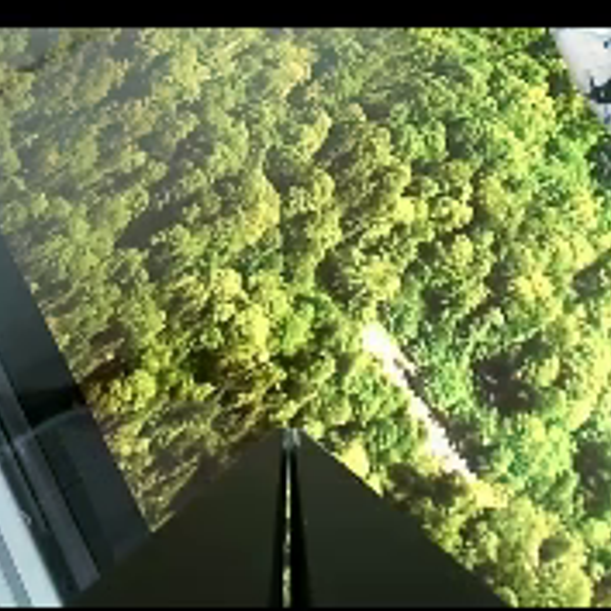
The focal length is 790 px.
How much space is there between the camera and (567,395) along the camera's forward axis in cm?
40.6

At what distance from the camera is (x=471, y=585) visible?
143 mm

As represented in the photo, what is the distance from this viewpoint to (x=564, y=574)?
380 mm

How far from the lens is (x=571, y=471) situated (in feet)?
1.294

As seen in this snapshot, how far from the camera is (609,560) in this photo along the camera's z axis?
38.0 cm

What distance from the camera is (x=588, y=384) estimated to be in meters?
0.406

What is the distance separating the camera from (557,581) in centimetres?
38.0

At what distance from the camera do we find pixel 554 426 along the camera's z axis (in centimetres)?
40.2

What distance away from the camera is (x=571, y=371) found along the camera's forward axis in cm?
40.9
